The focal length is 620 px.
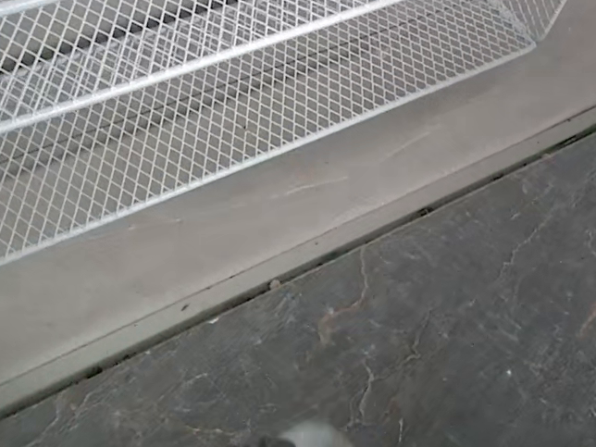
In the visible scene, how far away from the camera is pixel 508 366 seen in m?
0.59

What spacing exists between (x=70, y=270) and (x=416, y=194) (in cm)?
37.3

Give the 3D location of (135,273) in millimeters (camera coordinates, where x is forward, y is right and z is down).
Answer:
(544, -143, 38)

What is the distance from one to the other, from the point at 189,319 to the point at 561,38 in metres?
0.46

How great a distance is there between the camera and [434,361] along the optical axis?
1.918ft

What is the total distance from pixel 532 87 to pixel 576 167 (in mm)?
114

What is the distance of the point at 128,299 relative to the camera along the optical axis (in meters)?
0.56

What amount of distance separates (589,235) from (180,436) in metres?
0.45

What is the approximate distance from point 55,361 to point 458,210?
42.6 cm

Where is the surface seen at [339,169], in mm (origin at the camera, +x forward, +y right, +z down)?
(595, 37, -51)

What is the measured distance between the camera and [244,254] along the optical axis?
61.0 cm

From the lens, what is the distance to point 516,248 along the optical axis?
663 millimetres

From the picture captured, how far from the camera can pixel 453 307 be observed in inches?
24.29

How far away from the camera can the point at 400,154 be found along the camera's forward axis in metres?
0.63

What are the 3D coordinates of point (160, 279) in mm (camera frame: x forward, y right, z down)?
(568, -126, 45)

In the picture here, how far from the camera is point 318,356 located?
57.7cm

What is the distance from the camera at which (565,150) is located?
75.1 centimetres

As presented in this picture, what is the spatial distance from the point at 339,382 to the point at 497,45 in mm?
304
